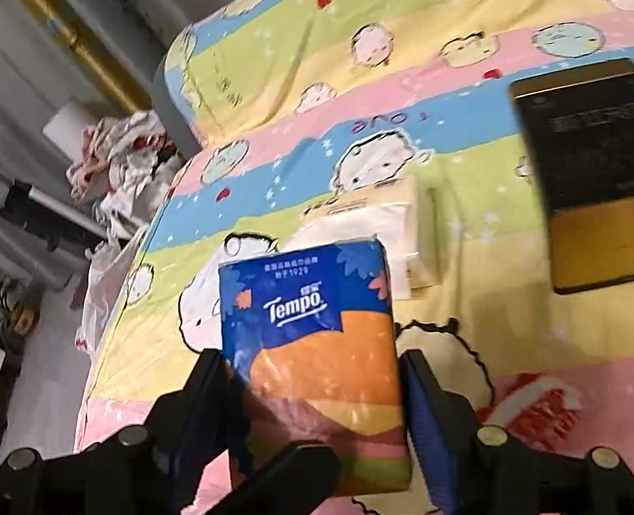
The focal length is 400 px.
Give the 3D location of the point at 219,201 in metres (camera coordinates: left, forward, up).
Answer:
(0.143, 0.569, 0.082)

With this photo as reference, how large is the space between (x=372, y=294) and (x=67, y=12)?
129.0 cm

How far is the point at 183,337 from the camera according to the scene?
434 mm

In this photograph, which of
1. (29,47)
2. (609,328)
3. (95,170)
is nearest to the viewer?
(609,328)

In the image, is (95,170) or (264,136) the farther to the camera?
(95,170)

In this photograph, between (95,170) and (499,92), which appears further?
(95,170)

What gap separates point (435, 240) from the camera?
31.9 centimetres

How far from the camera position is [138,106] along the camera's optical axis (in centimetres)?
111.1

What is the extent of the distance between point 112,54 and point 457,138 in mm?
1035

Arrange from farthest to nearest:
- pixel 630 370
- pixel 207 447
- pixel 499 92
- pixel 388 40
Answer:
1. pixel 388 40
2. pixel 499 92
3. pixel 630 370
4. pixel 207 447

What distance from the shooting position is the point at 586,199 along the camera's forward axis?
17.7cm

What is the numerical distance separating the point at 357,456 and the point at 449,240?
0.256m

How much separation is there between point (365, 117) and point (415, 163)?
13.4 centimetres

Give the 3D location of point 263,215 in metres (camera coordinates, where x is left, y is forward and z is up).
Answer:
(0.066, 0.491, 0.052)

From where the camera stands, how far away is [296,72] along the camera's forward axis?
0.613 meters

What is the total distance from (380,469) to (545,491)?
44mm

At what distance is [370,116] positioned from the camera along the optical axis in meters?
0.492

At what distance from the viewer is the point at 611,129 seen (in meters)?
0.187

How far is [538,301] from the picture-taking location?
0.250m

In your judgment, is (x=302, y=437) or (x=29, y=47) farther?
(x=29, y=47)

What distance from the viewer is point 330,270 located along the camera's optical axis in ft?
0.353

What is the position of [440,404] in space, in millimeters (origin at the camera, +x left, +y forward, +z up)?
(-29, 87, -35)

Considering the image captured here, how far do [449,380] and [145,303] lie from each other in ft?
1.367
